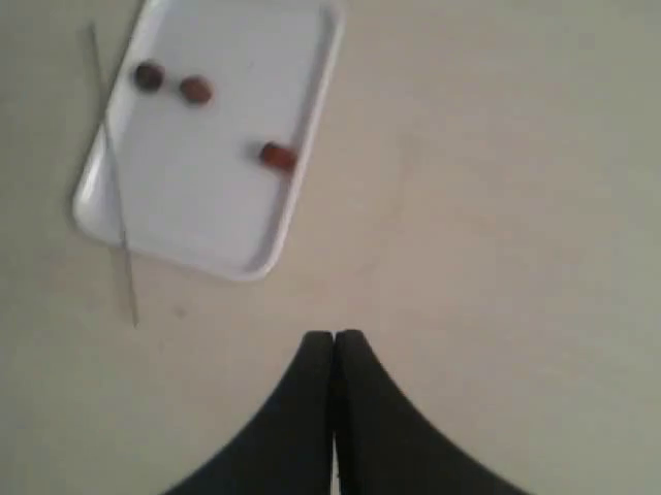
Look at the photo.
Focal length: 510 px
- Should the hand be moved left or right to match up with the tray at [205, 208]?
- left
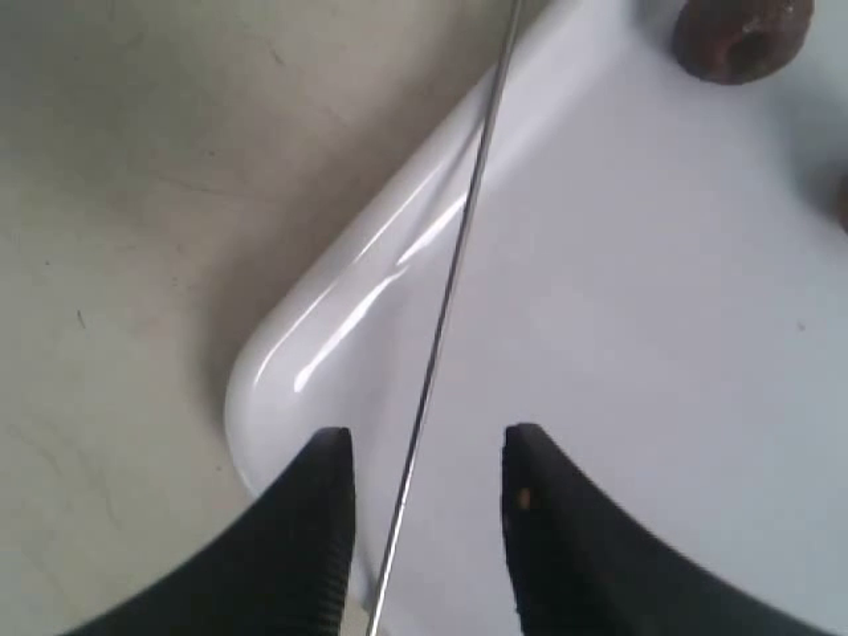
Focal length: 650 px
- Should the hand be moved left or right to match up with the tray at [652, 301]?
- right
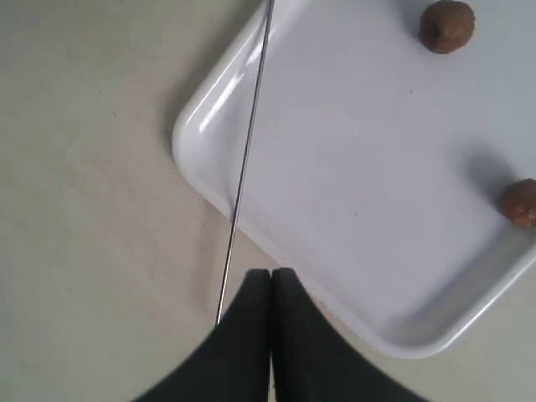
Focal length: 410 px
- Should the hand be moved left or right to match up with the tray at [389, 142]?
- right
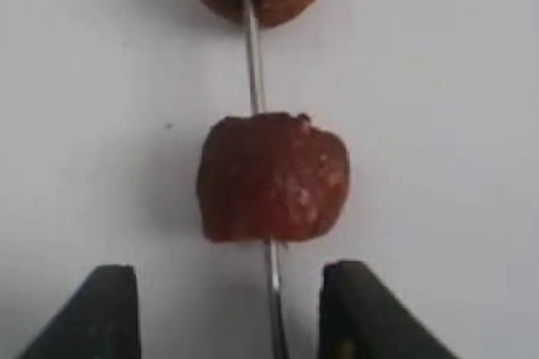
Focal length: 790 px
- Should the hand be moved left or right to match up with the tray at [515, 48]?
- right
